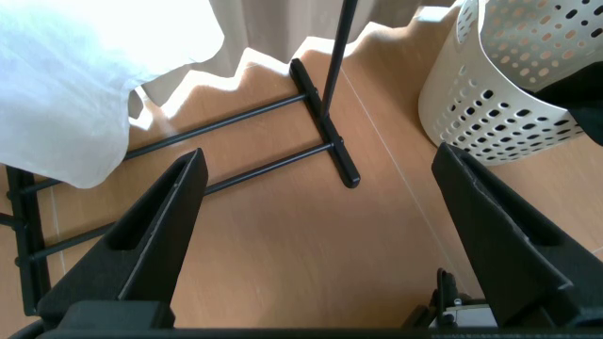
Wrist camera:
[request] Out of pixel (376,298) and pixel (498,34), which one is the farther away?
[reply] Pixel (498,34)
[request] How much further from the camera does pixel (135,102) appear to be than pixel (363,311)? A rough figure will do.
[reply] About 11 centimetres
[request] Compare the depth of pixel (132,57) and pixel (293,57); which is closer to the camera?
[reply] Pixel (132,57)
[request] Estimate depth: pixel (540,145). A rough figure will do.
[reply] About 66 centimetres
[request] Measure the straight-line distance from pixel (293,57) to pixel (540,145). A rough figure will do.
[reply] About 67 centimetres
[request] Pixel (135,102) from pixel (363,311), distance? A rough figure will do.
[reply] About 76 centimetres
